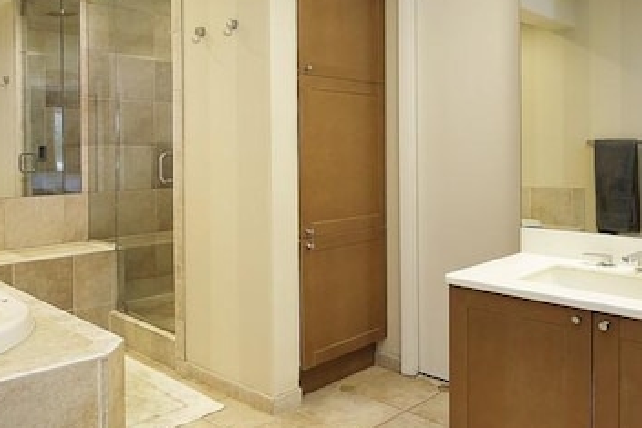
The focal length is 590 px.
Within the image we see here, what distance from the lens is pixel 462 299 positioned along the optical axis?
2107 mm

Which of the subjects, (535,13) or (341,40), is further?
(341,40)

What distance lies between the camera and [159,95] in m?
3.52

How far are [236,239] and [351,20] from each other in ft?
4.26

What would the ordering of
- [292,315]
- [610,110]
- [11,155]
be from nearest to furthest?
[610,110], [292,315], [11,155]

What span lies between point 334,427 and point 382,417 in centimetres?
25

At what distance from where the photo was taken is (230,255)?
299cm

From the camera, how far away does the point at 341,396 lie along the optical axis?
3.10 metres

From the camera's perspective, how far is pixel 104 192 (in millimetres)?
3868

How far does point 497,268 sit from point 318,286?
1.00m

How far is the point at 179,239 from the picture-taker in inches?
128

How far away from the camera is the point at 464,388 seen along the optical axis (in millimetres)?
2130

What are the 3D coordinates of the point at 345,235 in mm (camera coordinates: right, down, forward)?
(121, 110, 3131)

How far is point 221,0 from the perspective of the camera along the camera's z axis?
9.49 feet

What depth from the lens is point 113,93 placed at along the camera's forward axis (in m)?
3.75

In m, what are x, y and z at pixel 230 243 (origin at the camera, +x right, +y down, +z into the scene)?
(-0.47, 0.15, 2.98)

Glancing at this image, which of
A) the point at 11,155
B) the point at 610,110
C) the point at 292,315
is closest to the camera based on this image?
the point at 610,110

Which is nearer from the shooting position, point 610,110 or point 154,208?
point 610,110

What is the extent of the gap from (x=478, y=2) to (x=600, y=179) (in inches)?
42.9

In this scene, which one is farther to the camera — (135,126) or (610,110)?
(135,126)

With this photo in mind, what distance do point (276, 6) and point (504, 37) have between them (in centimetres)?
111

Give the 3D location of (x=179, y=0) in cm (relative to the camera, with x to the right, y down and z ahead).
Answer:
(-78, -118, 311)

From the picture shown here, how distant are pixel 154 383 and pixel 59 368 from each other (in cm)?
147
